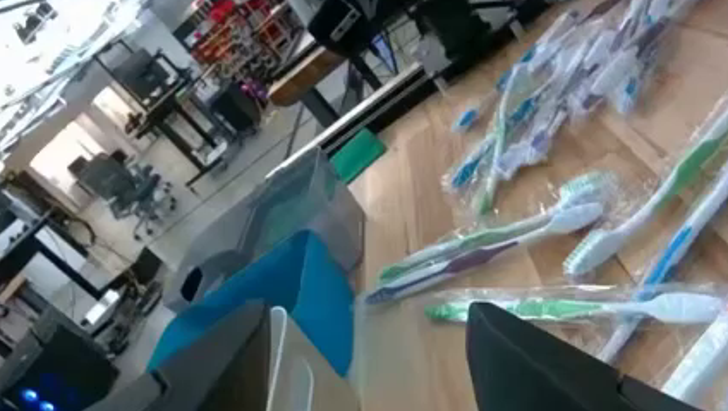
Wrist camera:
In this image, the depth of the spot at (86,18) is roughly 4.140 m.
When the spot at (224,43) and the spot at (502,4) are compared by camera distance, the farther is the spot at (224,43).
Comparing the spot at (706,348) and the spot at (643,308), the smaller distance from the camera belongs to the spot at (706,348).
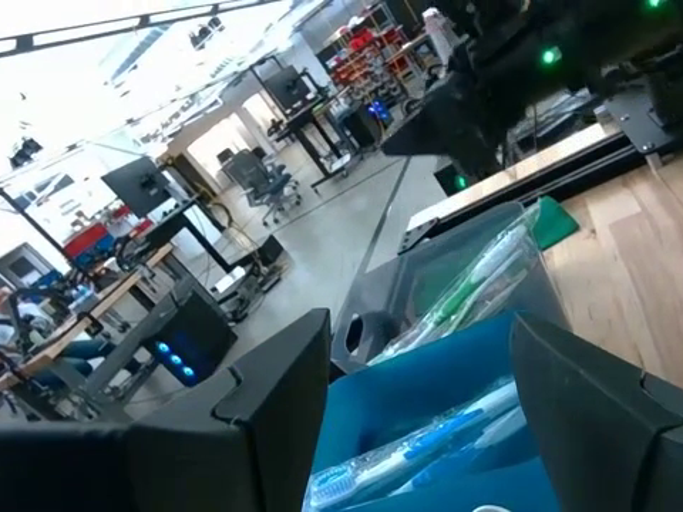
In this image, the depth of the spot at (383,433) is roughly 0.401 m.
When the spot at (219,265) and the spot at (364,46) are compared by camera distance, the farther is the spot at (364,46).
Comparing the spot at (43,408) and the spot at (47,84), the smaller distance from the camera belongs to the spot at (43,408).
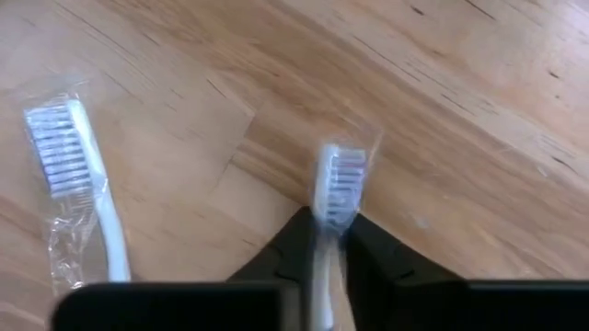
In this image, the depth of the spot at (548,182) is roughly 0.108 m.
